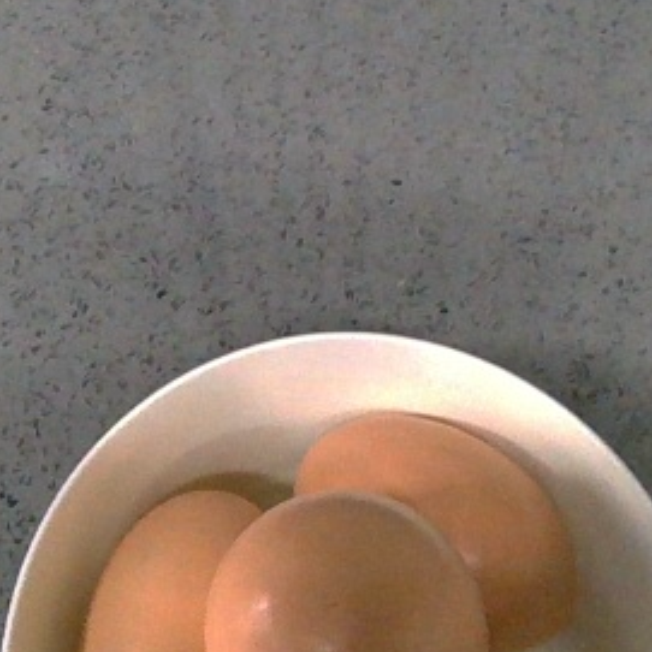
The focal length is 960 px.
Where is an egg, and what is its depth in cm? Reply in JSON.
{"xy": [429, 465], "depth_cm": 17.8}
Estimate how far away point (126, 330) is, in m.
0.247
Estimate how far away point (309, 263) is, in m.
0.257
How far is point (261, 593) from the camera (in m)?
0.131
